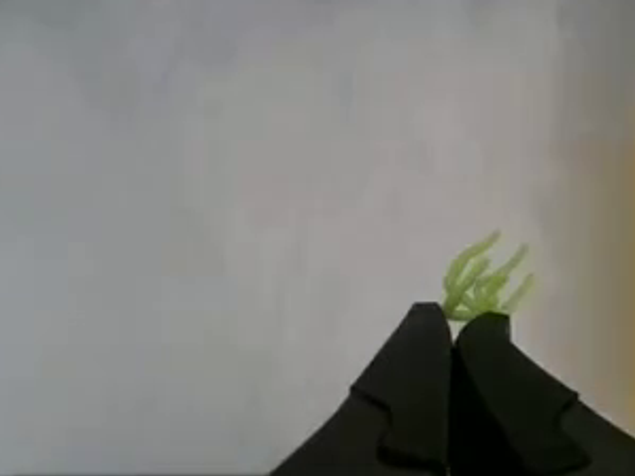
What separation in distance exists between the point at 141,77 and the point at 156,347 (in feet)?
0.344

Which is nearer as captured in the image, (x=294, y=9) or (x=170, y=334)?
(x=170, y=334)

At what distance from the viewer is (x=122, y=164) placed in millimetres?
253

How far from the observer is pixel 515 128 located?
0.819 ft

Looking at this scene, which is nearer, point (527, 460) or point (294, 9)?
point (527, 460)

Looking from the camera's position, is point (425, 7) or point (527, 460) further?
point (425, 7)

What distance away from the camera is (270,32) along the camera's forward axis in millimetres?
271

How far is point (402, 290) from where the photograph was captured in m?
0.229

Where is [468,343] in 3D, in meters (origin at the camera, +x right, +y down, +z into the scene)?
(0.020, 0.014, 0.089)

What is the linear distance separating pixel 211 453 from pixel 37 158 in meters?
0.124

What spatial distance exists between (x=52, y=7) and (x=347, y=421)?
10.37 inches

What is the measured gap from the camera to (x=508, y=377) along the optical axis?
7.8cm

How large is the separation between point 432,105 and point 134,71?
114 millimetres

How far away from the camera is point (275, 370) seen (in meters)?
0.222

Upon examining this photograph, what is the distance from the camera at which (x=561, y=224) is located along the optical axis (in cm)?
23.5

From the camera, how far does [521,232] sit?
0.768 feet

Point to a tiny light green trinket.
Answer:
[487, 285]

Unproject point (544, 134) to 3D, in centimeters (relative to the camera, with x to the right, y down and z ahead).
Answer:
(8.5, -3.8, 24.8)
